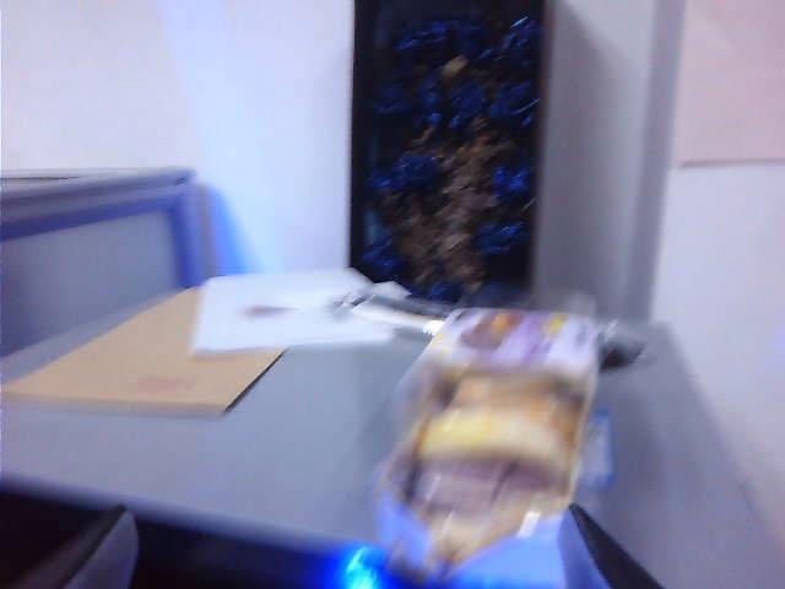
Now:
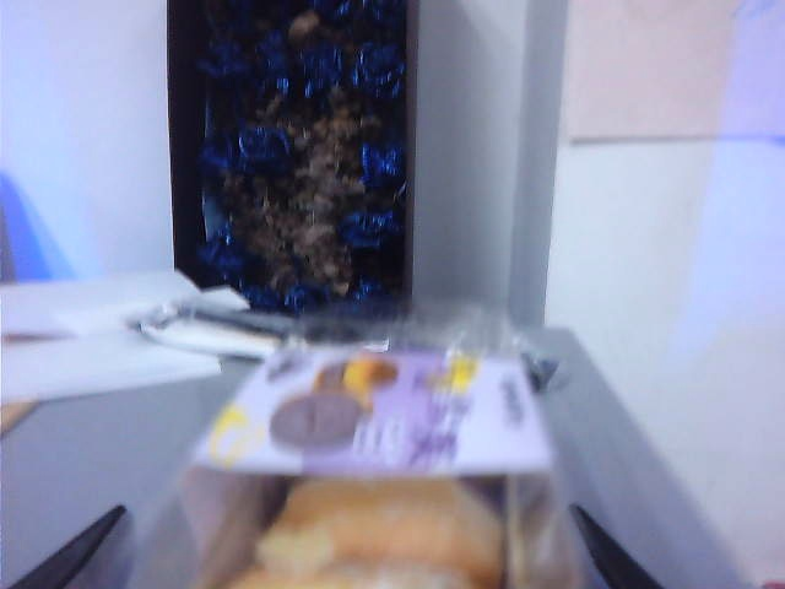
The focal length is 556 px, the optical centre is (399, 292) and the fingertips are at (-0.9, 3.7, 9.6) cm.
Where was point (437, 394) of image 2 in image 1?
[542, 329]
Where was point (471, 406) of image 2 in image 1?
[559, 336]
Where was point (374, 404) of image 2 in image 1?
[510, 333]
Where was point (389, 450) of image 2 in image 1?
[516, 353]
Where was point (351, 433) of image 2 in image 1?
[498, 345]
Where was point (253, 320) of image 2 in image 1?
[415, 305]
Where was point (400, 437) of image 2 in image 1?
[521, 347]
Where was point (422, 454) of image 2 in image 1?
[531, 354]
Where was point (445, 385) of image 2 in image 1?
[547, 326]
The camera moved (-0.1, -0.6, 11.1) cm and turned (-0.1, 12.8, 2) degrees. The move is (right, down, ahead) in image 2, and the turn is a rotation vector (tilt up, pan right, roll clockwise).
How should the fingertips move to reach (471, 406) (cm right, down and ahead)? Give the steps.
In image 1: (559, 336)
Lens distortion: small
Corrected for the turn = (559, 336) rotated by (0.1, -12.8, -2) degrees = (432, 330)
Disparity in y = 330 - 406 = -76 px
Pixels from centre = 330 - 292 = 38 px
Depth = (focal length · move down - pixels from centre · move ahead) / disparity = (556 · (-0.6) - 38 · 11.1) / (-76) = (-333.6 - 421.8) / (-76) = -755.4 / (-76) = 9.9 cm
Right of the camera = (x - centre x) · depth / focal length = (471 - 399) · 9.9 / 556 = 1.3 cm
Down from the camera = (y - centre y) · depth / focal length = (406 - 292) · 9.9 / 556 = 2.0 cm
From the fingertips = (right, down, depth) - fingertips = (1.3, 2.0, 9.9) - (-0.9, 3.7, 9.6) = (2.2, -1.7, 0.3) cm
Is that point where the fingertips would close? maybe
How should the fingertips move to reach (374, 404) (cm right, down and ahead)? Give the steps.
In image 1: (510, 333)
Lens distortion: small
Corrected for the turn = (510, 333) rotated by (0.1, -12.8, -2) degrees = (386, 330)
Disparity in y = 330 - 404 = -74 px
Pixels from centre = 330 - 292 = 38 px
Depth = (focal length · move down - pixels from centre · move ahead) / disparity = (556 · (-0.6) - 38 · 11.1) / (-74) = (-333.6 - 421.8) / (-74) = -755.4 / (-74) = 10.2 cm
Right of the camera = (x - centre x) · depth / focal length = (374 - 399) · 10.2 / 556 = -0.5 cm
Down from the camera = (y - centre y) · depth / focal length = (404 - 292) · 10.2 / 556 = 2.1 cm
From the fingertips = (right, down, depth) - fingertips = (-0.5, 2.1, 10.2) - (-0.9, 3.7, 9.6) = (0.4, -1.6, 0.6) cm
Is that point where the fingertips would close? maybe
